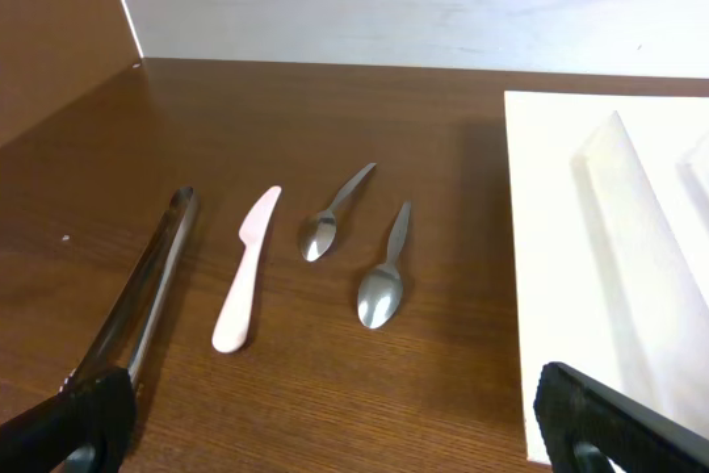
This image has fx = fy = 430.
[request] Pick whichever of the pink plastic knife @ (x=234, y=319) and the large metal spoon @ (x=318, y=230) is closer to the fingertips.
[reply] The pink plastic knife
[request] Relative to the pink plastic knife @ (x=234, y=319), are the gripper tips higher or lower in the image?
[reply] Lower
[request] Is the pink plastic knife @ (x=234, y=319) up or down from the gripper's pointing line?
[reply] Down
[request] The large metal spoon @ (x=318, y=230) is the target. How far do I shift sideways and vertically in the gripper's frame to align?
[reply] Left 0.015 m / down 0.066 m
